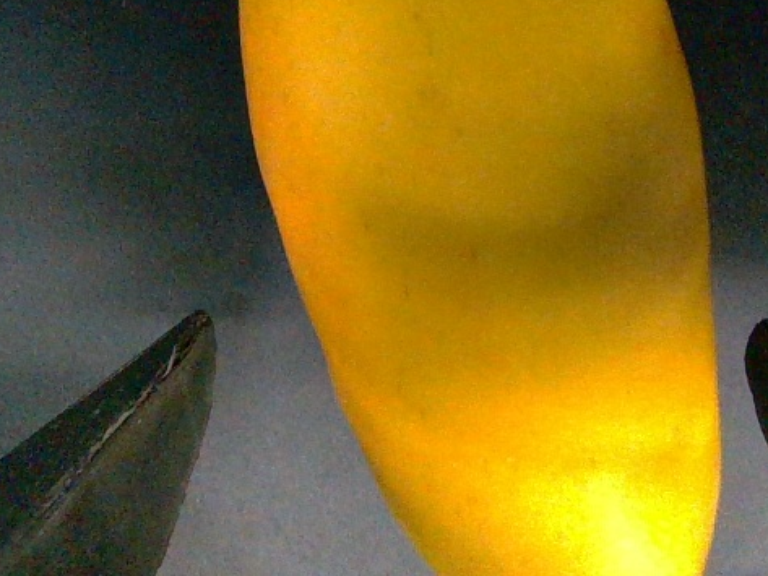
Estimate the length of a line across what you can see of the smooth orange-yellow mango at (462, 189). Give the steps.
Physical size ≈ 5.3 cm
Edges: (272, 205), (704, 169)
Apparent size = √((704 − 272)² + (205 − 169)²) = 433 px
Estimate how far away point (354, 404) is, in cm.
8.0
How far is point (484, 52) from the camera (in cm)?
6.6
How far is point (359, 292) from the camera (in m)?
0.07
